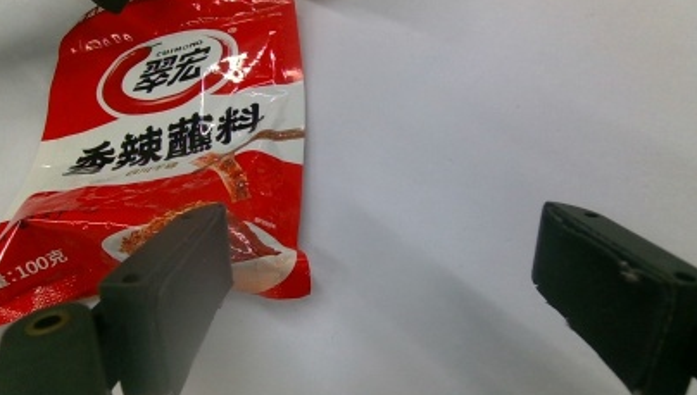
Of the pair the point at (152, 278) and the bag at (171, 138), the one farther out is the bag at (171, 138).
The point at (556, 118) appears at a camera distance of 167 millimetres.
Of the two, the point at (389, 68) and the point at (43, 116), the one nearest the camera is the point at (389, 68).
